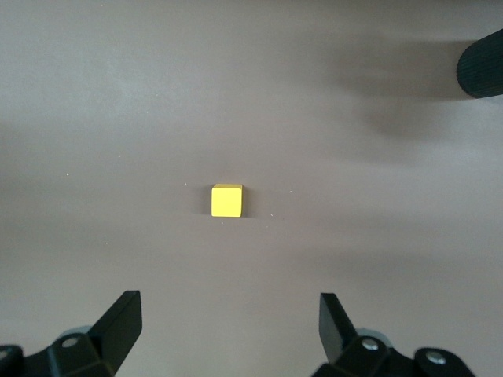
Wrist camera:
- How far off is the block located at (225, 195) from the fingertips in each gripper direction?
- Left: 31 millimetres / up: 10 millimetres / forward: 340 millimetres
